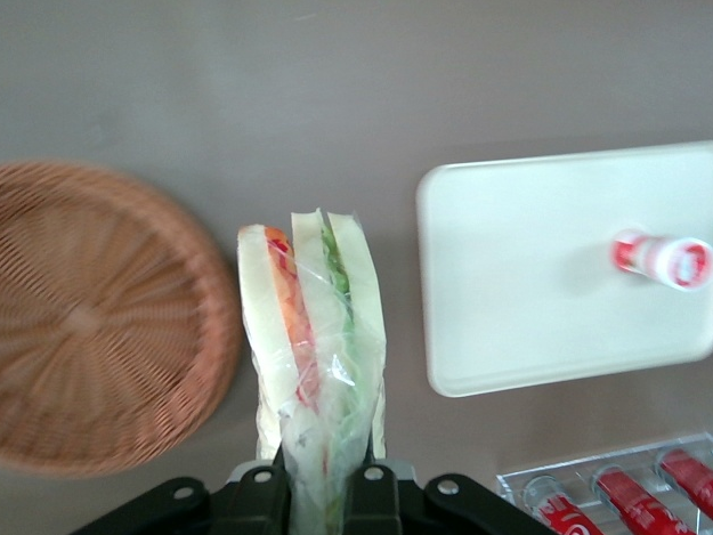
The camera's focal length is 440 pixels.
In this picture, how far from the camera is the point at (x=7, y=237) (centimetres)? 41.2
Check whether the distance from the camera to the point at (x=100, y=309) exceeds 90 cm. No
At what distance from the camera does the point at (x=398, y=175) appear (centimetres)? 46.5
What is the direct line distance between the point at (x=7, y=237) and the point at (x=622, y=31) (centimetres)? 64.7
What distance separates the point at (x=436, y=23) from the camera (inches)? 17.4
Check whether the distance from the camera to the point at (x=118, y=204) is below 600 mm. Yes
